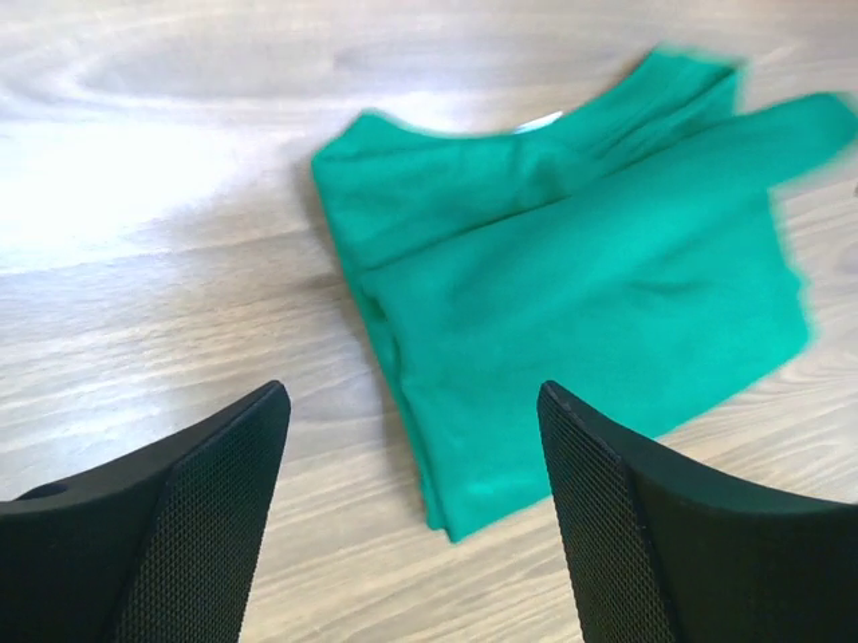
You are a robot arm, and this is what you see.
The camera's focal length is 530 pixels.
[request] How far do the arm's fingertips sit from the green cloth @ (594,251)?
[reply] Roughly 6.0 in.
